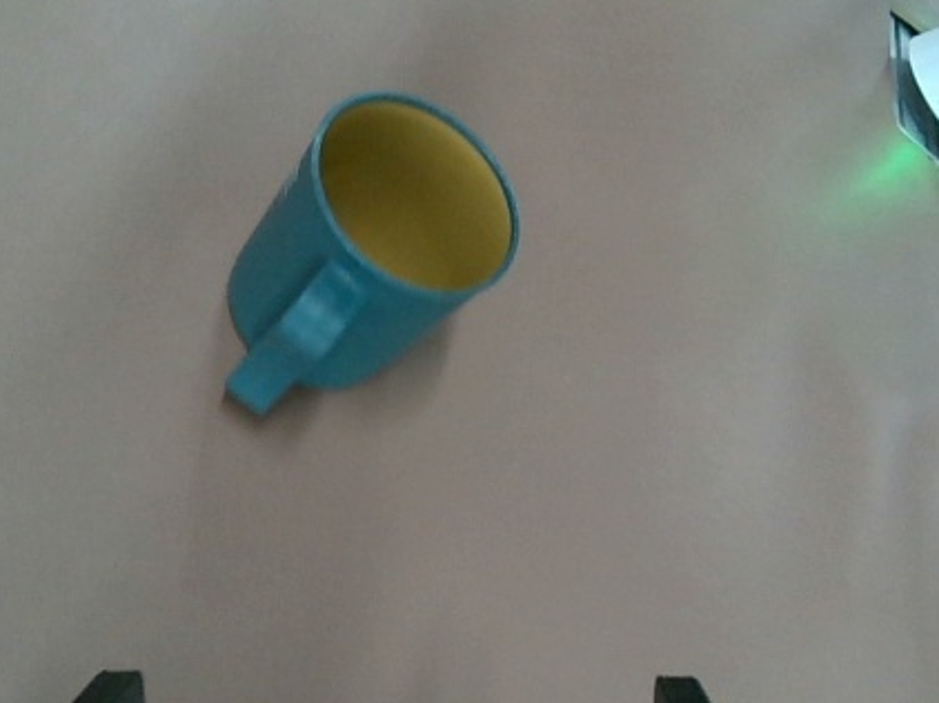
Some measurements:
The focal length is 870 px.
**To close up the space between the gripper and the cup, which way should the gripper move sideways?**
Left

**Hey, if I nudge the gripper 0.5 m forward, are the fingertips going to end up past the cup? (yes/no)**
Yes

